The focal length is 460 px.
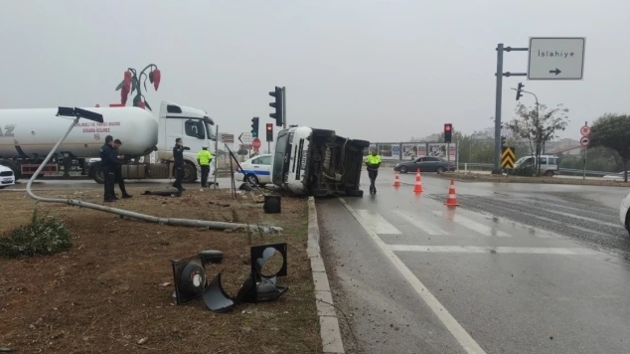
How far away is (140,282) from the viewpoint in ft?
15.3

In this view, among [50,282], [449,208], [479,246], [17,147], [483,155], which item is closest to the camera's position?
[50,282]

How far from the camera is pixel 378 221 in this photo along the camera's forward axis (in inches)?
413

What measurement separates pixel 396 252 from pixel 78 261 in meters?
4.48

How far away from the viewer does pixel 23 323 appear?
11.4ft

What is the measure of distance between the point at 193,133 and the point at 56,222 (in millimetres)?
15333

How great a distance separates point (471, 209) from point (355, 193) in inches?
188

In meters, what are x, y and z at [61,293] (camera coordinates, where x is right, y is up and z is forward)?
(-2.34, -1.08, 4.18)

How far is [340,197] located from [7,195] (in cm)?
1043

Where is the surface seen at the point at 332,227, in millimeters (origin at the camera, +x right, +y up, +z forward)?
(358, -1048, 9660)

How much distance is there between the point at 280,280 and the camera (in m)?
5.06

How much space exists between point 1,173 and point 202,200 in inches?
373

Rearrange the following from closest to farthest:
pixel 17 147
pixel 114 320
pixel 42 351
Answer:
pixel 42 351, pixel 114 320, pixel 17 147

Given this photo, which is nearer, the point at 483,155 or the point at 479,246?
the point at 479,246

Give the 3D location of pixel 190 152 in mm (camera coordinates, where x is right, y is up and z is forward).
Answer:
(-5669, 1102, 20890)

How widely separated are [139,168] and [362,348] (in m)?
19.2

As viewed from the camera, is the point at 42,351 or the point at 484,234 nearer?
the point at 42,351

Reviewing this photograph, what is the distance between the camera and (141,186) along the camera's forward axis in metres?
19.4

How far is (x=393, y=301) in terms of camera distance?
4.86 m

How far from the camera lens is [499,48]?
91.3 feet

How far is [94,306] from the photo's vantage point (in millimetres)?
3918

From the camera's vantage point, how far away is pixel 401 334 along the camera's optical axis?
402 cm

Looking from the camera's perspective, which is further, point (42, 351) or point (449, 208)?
point (449, 208)
